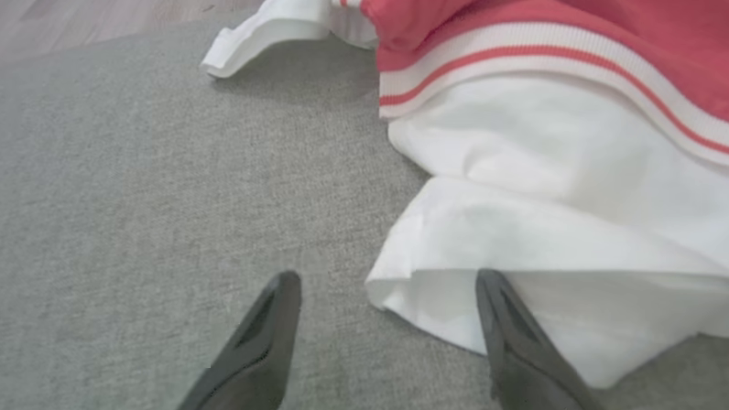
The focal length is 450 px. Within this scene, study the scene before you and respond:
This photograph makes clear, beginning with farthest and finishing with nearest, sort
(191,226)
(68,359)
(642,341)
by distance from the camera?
(191,226), (68,359), (642,341)

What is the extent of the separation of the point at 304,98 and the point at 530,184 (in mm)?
103

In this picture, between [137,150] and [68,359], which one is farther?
[137,150]

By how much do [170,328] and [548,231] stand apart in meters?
0.10

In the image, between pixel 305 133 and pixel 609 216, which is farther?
pixel 305 133

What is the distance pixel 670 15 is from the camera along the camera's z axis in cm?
15.3

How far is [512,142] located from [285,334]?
0.08m

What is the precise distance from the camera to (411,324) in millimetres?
108

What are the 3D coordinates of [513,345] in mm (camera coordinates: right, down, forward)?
(27, 26, 79)

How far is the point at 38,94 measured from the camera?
0.24 m

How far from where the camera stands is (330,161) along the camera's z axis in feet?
0.50

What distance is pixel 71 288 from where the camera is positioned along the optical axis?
0.13m

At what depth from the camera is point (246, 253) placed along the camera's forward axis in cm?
13.0

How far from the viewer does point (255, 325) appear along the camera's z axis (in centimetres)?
8.8

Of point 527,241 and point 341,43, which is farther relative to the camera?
point 341,43

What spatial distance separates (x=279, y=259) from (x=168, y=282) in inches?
1.28

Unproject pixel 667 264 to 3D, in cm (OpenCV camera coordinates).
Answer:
(6.2, 1.2, 8.8)

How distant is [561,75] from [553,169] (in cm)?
2.8

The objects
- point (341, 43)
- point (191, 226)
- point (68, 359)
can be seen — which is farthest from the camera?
point (341, 43)

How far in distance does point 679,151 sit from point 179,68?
0.21m

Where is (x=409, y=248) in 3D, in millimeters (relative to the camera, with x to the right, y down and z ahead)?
(11, 10, 106)

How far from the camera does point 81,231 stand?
151 mm

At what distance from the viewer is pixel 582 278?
9.4 centimetres
